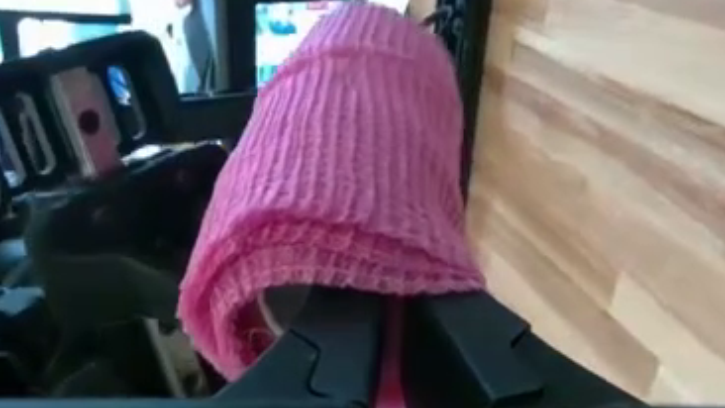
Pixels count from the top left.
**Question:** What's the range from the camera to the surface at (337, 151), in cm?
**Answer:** I'd say 10.3 centimetres.

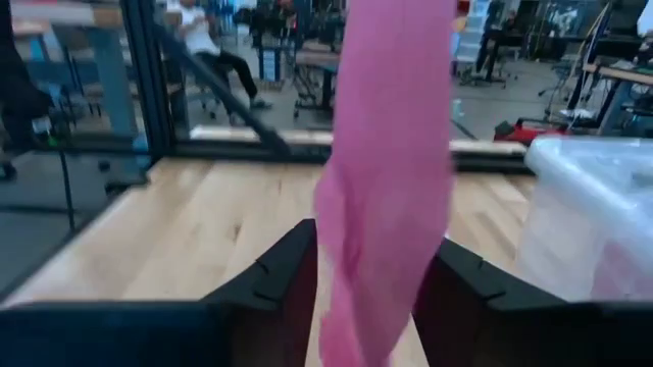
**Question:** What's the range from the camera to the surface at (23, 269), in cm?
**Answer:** I'd say 33.6 centimetres.

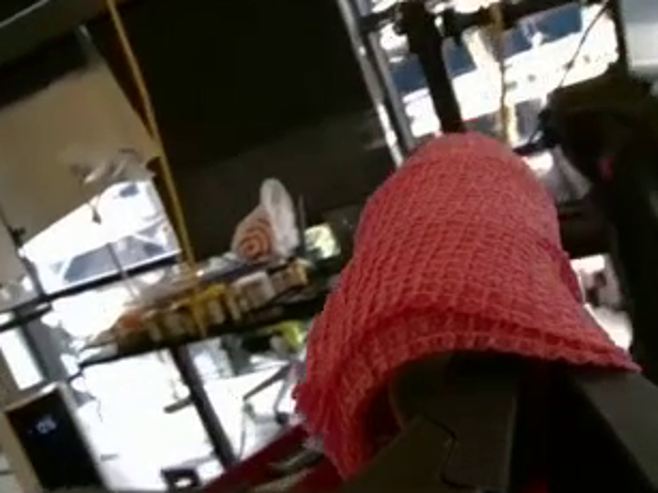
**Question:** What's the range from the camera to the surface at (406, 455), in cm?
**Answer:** I'd say 6.5 centimetres.

